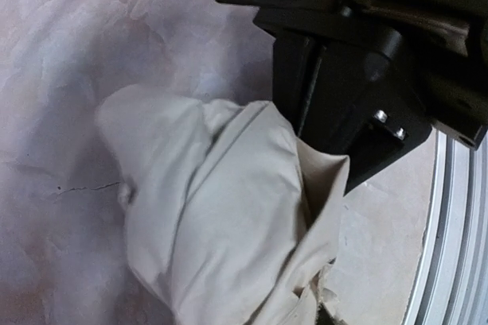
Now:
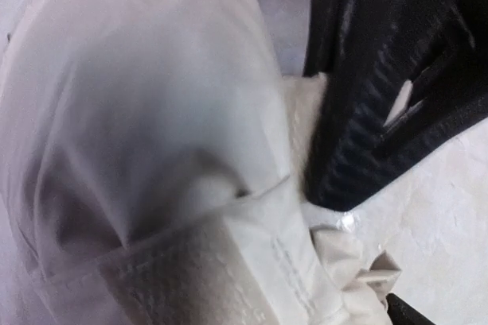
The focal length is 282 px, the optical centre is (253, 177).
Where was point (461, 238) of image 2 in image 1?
[352, 259]
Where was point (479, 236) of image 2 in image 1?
[374, 259]
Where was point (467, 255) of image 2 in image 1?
[359, 275]
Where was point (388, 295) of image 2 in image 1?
on the gripper
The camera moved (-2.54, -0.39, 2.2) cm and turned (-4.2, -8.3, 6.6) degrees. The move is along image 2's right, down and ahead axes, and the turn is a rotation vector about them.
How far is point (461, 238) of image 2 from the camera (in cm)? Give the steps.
Match in image 1: (352, 259)
Lens distortion: too large to triangulate
Estimated depth: about 10.7 cm
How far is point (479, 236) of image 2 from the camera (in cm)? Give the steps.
Match in image 1: (374, 259)
Lens distortion: too large to triangulate
Estimated depth: about 10.8 cm
